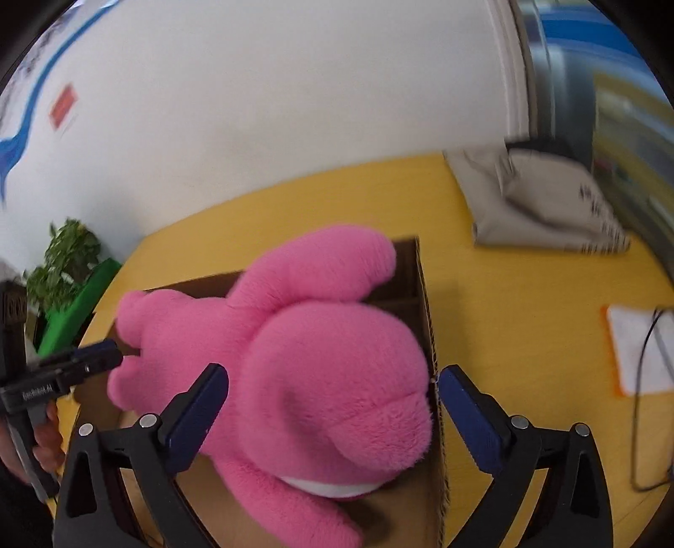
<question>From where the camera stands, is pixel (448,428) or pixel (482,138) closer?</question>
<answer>Pixel (448,428).</answer>
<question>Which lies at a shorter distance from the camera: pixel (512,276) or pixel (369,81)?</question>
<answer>Pixel (512,276).</answer>
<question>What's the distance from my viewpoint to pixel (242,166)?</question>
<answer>~0.609 m.</answer>
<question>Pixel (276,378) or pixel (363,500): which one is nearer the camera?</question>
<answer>Pixel (276,378).</answer>
